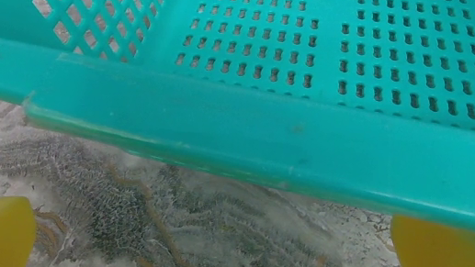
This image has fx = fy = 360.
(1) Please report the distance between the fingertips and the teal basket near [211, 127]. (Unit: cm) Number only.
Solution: 3.9
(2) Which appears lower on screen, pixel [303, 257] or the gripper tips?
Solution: pixel [303, 257]
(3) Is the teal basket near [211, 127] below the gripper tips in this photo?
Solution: no
